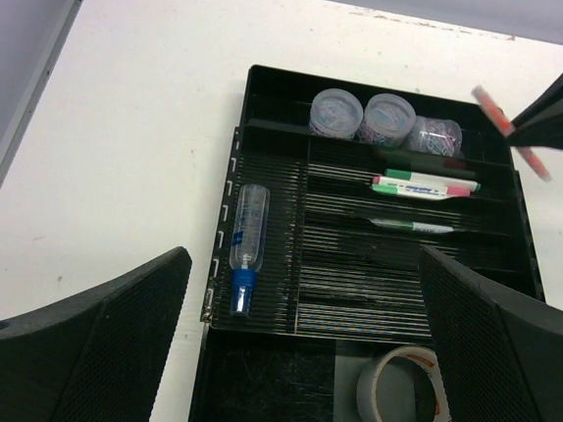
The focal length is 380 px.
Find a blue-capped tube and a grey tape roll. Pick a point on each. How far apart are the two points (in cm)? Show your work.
Blue-capped tube: pixel (245, 243), depth: about 37.0 cm
Grey tape roll: pixel (407, 400), depth: about 36.2 cm
Gap in the image plane: about 21.5 cm
Depth gap = 37.0 - 36.2 = 0.8 cm
Distance = sqrt(gap in the image plane^2 + depth gap^2) = sqrt(21.5^2 + 0.8^2) = 21.5 cm
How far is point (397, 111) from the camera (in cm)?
45.2
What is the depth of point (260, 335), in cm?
32.9
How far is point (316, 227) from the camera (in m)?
0.420
